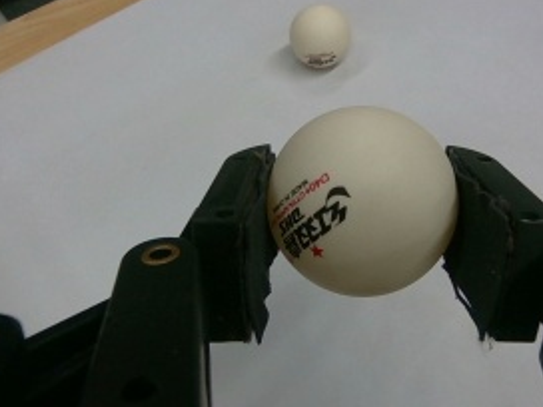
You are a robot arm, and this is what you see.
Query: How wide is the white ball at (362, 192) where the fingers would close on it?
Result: It's about 3.3 centimeters across.
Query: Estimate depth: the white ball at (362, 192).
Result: It's about 6.8 centimeters away.
